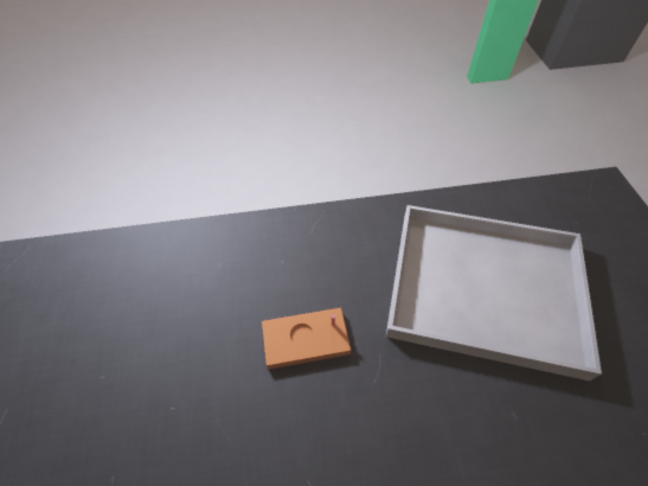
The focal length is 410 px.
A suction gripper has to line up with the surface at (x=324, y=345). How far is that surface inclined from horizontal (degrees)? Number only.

0

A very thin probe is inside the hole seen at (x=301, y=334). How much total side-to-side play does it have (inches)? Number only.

0.9

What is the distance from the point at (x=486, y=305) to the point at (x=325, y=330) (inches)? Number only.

6.9

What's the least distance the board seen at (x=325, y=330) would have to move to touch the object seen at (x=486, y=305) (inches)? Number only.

1.6

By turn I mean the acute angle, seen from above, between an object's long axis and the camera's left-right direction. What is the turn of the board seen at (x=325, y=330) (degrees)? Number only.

10

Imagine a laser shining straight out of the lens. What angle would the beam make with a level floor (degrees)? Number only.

55

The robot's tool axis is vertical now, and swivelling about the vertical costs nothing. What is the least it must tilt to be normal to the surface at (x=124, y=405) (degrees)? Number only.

0

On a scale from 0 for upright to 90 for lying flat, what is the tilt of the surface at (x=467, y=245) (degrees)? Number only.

90

